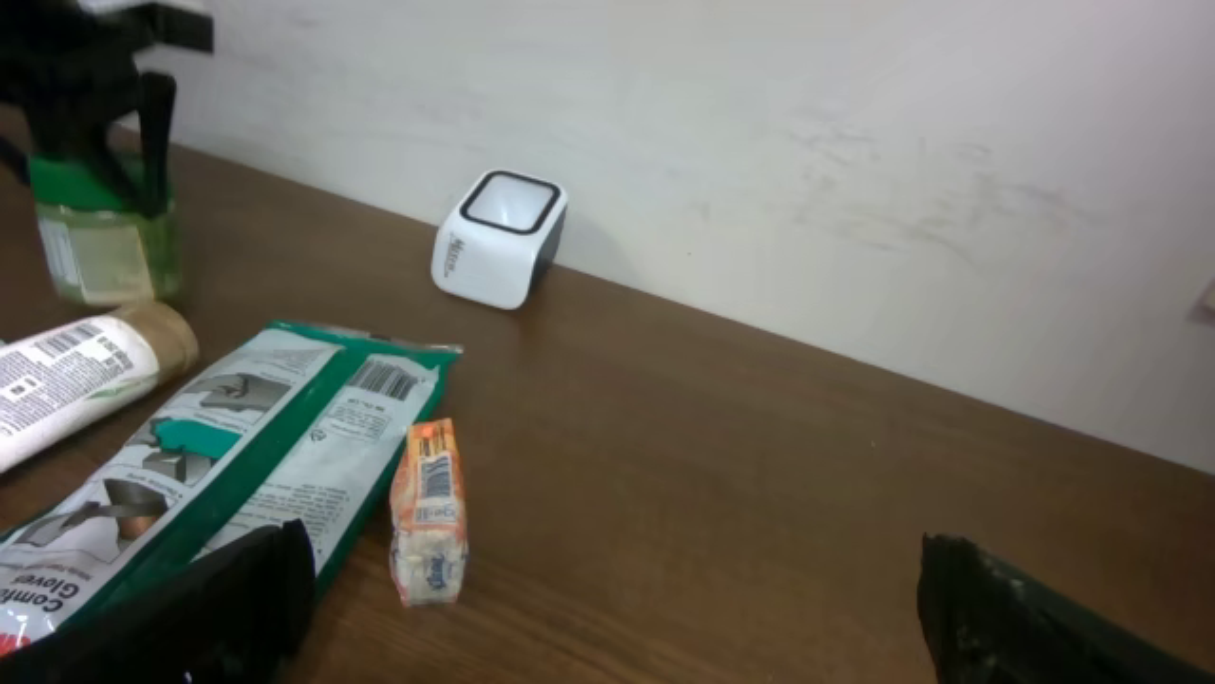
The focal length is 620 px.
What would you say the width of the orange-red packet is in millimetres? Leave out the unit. 31
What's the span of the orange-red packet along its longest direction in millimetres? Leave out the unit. 83
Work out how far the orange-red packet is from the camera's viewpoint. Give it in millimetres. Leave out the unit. 261
